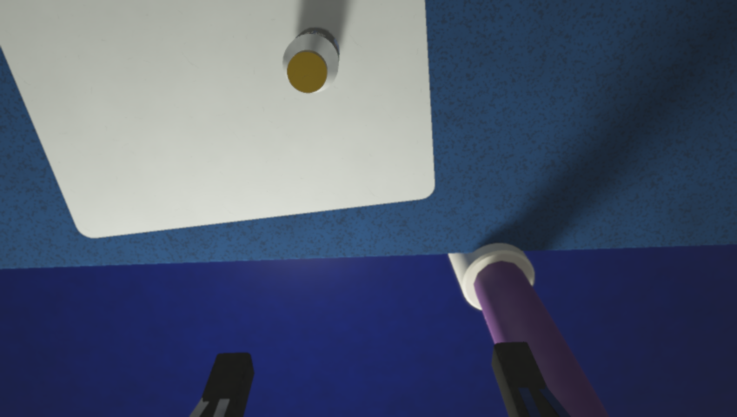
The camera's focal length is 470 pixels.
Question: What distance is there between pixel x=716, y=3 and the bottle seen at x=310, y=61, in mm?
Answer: It comes to 425 millimeters.

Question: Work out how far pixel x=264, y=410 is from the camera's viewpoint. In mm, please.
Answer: Estimated at 1529 millimeters.

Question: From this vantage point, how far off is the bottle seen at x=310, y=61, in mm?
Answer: Its depth is about 350 millimeters.

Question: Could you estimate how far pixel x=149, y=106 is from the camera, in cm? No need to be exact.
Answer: Looks like 49 centimeters.

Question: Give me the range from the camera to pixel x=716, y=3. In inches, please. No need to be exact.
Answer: 19 inches or so.

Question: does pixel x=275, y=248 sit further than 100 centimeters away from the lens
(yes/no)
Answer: No

